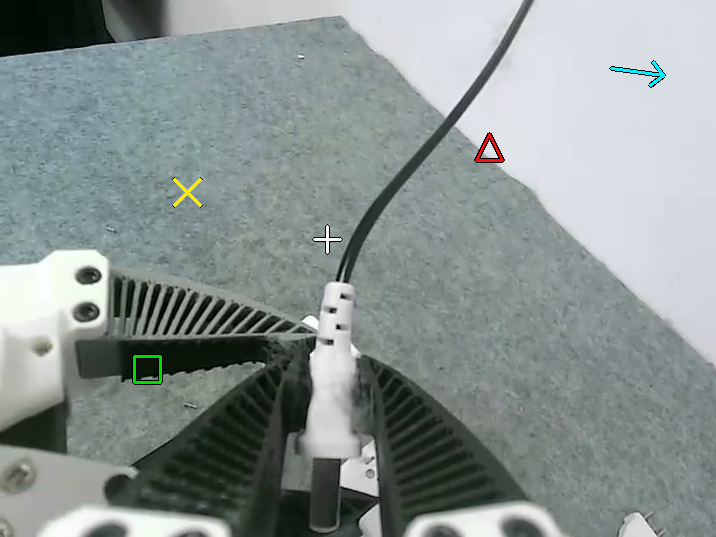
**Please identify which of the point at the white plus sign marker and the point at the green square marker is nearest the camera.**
point at the green square marker

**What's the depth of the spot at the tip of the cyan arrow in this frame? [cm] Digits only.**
37.6

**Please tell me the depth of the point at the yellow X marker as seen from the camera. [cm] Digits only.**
43.1

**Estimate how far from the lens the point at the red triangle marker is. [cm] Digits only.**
54.4

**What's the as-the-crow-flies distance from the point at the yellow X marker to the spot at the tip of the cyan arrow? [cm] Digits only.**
38.6

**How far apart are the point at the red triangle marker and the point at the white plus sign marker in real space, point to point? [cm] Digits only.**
22.7

